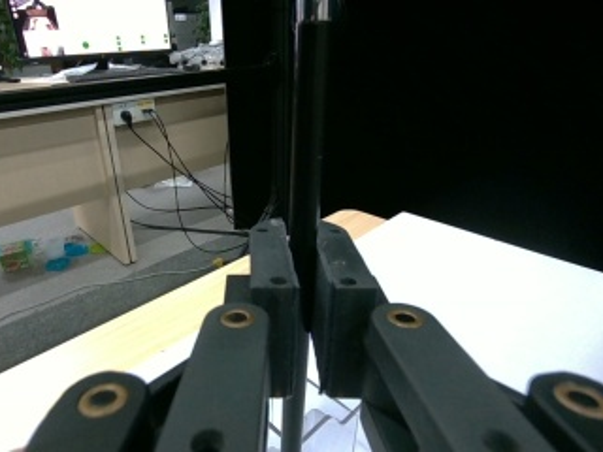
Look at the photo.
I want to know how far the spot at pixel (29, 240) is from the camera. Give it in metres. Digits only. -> 1.7
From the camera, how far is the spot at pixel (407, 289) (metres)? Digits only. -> 0.4
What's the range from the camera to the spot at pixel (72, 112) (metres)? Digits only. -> 1.3
